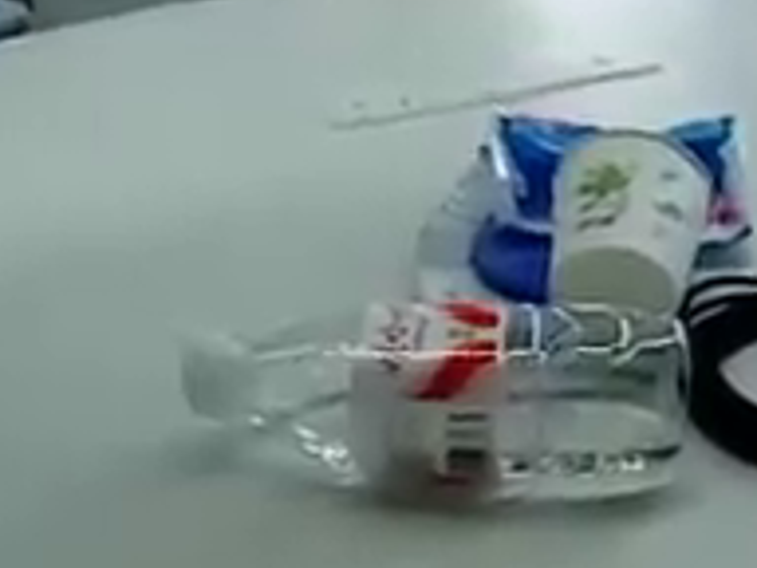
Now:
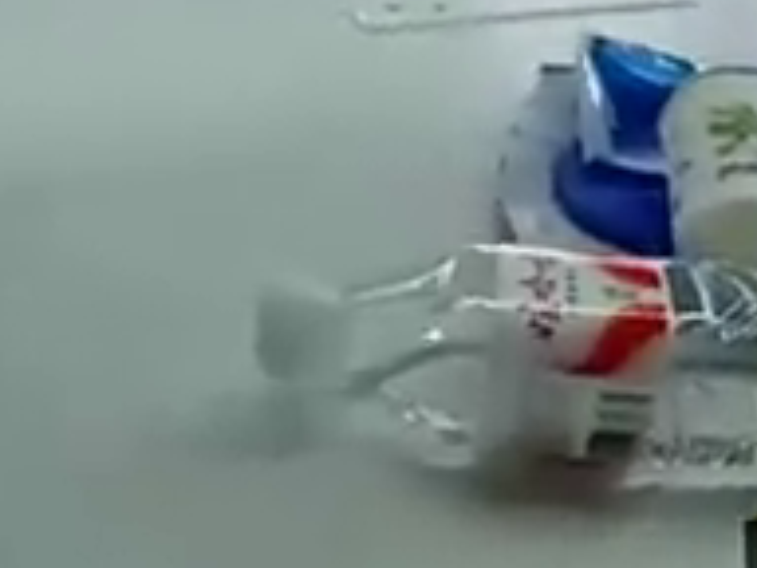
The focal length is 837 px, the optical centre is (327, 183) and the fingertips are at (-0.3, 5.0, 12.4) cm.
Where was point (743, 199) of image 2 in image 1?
[597, 248]
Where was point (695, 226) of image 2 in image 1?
[558, 275]
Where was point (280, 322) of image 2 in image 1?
[198, 372]
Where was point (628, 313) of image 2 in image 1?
[462, 350]
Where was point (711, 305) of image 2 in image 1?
[539, 341]
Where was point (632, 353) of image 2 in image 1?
[464, 382]
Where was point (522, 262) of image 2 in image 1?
[384, 313]
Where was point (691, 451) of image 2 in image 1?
[555, 465]
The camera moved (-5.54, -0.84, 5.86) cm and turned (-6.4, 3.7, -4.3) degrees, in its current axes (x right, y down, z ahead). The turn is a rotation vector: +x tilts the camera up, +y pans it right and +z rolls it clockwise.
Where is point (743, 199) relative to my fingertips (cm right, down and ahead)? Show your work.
In image 1: (597, 248)
Lens distortion: too large to triangulate
Depth ≈ 24.7 cm
Right of the camera ≈ 13.4 cm
Down from the camera ≈ 0.5 cm
Offset = (right, down, depth) − fingertips = (13.4, 0.5, 24.7) − (-0.3, 5.0, 12.4) = (13.7, -4.5, 12.3) cm
Would closing now pinch that exact spot? no
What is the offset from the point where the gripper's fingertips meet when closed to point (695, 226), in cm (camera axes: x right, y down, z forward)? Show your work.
In image 1: (558, 275)
Lens distortion: too large to triangulate
Depth ≈ 26.0 cm
Right of the camera ≈ 12.3 cm
Down from the camera ≈ 1.4 cm
Offset = (right, down, depth) − fingertips = (12.3, 1.4, 26.0) − (-0.3, 5.0, 12.4) = (12.6, -3.6, 13.6) cm
Would closing now pinch that exact spot? no
